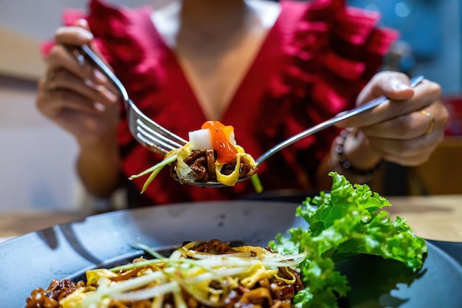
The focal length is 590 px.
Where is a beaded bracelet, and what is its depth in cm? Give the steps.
Pixel: (347, 164)
Edges: (337, 137), (369, 181)
Size in pixels = sqrt((369 - 337)^2 + (181 - 137)^2) = 54 px
Real size ≈ 4.8 cm
Depth = focal length * real size / size in pixels = 590 * 4.8 / 54 = 52.4 cm
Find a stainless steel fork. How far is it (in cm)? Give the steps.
Pixel: (137, 117)
Edges: (82, 46), (168, 151)
Size in pixels = sqrt((168 - 82)^2 + (151 - 46)^2) = 136 px
Real size ≈ 8.8 cm
Depth = focal length * real size / size in pixels = 590 * 8.8 / 136 = 38.2 cm
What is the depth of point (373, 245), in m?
0.311
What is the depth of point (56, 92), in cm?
46.4
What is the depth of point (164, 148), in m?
0.380
